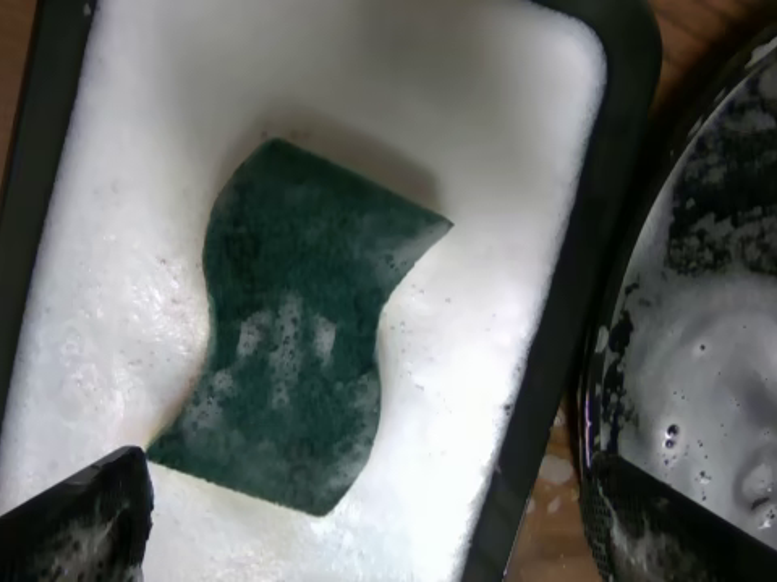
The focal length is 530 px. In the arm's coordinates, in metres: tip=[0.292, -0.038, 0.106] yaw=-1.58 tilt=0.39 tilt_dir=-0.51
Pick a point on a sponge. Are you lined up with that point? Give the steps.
Sponge: at (306, 325)
Going straight down, the gripper lands at: (315, 364)
Error right in the image ≈ -0.003 m
Error up in the image ≈ 0.013 m
Image right, in the arm's axes = (cos(yaw), sin(yaw)) = (cos(-1.58), sin(-1.58)) = (-0.009, -1.000)
Image up, in the arm's axes = (-sin(yaw), cos(yaw)) = (1.000, -0.009)
Move = error right × image right + error up × image up = -0.003 × (-0.009, -1.000) + 0.013 × (1.000, -0.009) = (0.013, 0.003) m
Goal = tip + move = (0.292, -0.038) + (0.013, 0.003) = (0.305, -0.035) m
Length of the move = √(0.013² + 0.003²) = 0.013 m
Lined up (within 0.02 m)? 0.013 < 0.02, so yes
